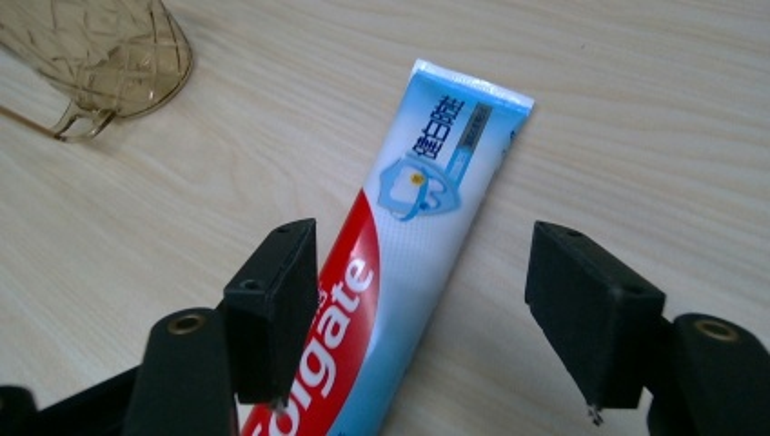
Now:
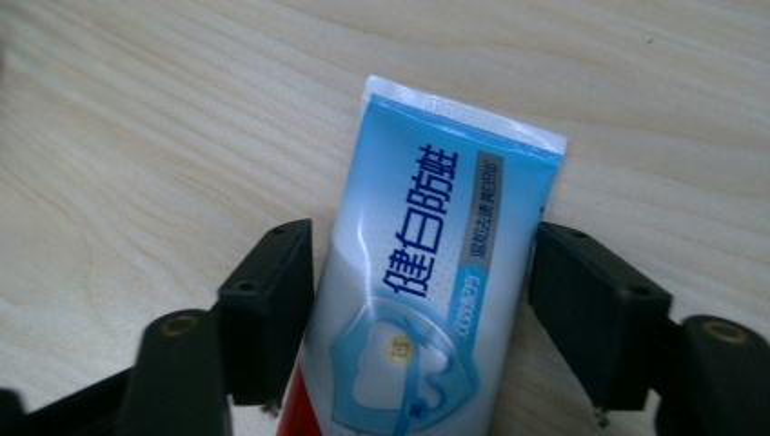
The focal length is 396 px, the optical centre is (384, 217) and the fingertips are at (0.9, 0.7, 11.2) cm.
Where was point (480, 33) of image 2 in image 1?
[476, 43]
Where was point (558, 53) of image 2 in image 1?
[524, 53]
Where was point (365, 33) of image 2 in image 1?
[407, 44]
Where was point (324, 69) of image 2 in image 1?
[381, 64]
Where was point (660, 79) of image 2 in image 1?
[587, 66]
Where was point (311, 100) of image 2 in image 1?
[372, 80]
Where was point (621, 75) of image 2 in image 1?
[563, 65]
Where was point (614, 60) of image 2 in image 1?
[559, 57]
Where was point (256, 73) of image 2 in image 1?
[340, 66]
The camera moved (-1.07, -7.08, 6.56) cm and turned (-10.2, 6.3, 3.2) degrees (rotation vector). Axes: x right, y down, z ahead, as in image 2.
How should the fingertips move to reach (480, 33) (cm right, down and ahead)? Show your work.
In image 1: (476, 43)
Lens distortion: small
With the camera's turn undone = (476, 43) rotated by (10.2, -6.3, -3.2) degrees = (425, -49)
Disparity in y = -49 - 33 = -82 px
Pixels from centre = -49 - 217 = -266 px
Depth = (focal length * move down - pixels from centre * move ahead) / disparity = (396 * (-7.08) - (-266) * 6.56) / (-82) = (-2803.68 - (-1744.96)) / (-82) = -1058.72 / (-82) = 12.9 cm
Right of the camera = (x - centre x) * depth / focal length = (480 - 384) * 12.9 / 396 = 3.1 cm
Down from the camera = (y - centre y) * depth / focal length = (33 - 217) * 12.9 / 396 = -6.0 cm
Offset = (right, down, depth) - fingertips = (3.1, -6.0, 12.9) - (0.9, 0.7, 11.2) = (2.2, -6.7, 1.7) cm
If I closed now, would that point be between the fingertips? no
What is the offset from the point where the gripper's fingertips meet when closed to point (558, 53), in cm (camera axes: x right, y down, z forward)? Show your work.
In image 1: (524, 53)
Lens distortion: small
With the camera's turn undone = (524, 53) rotated by (10.2, -6.3, -3.2) degrees = (476, -37)
Disparity in y = -37 - 53 = -90 px
Pixels from centre = -37 - 217 = -254 px
Depth = (focal length * move down - pixels from centre * move ahead) / disparity = (396 * (-7.08) - (-254) * 6.56) / (-90) = (-2803.68 - (-1666.24)) / (-90) = -1137.44 / (-90) = 12.6 cm
Right of the camera = (x - centre x) * depth / focal length = (558 - 384) * 12.6 / 396 = 5.5 cm
Down from the camera = (y - centre y) * depth / focal length = (53 - 217) * 12.6 / 396 = -5.2 cm
Offset = (right, down, depth) - fingertips = (5.5, -5.2, 12.6) - (0.9, 0.7, 11.2) = (4.6, -5.9, 1.4) cm
If I closed now, would that point be between the fingertips? no
